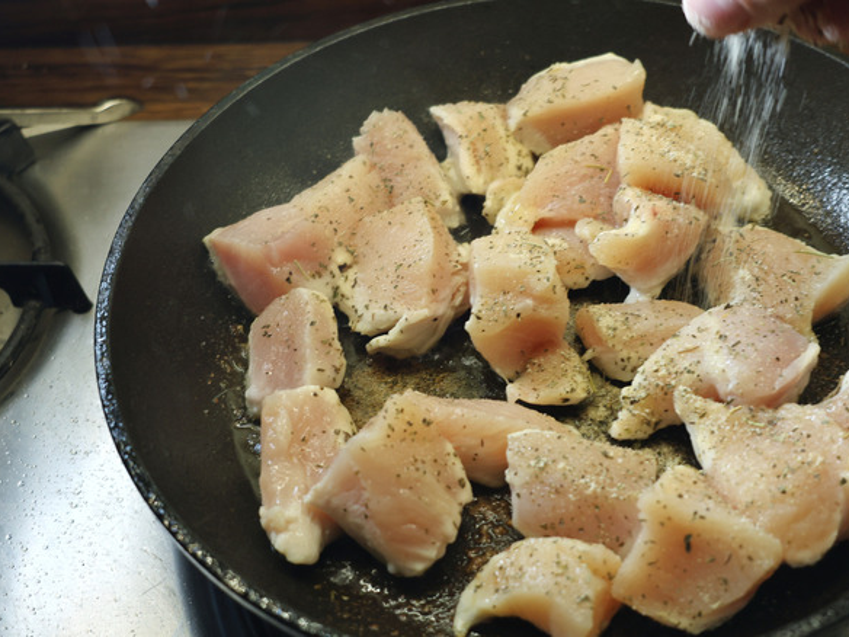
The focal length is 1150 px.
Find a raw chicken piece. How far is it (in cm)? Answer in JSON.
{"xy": [718, 367], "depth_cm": 33.4}
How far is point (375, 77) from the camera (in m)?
0.437
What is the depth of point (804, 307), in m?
0.352
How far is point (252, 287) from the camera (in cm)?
37.5
